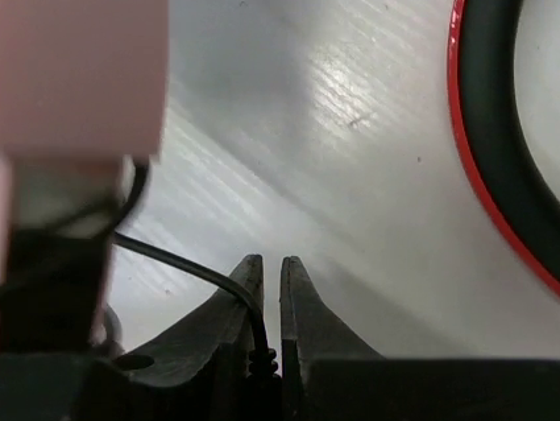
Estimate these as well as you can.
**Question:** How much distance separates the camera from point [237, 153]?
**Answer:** 17.8 cm

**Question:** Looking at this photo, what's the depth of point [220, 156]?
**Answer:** 17.9 cm

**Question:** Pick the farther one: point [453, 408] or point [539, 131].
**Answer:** point [539, 131]

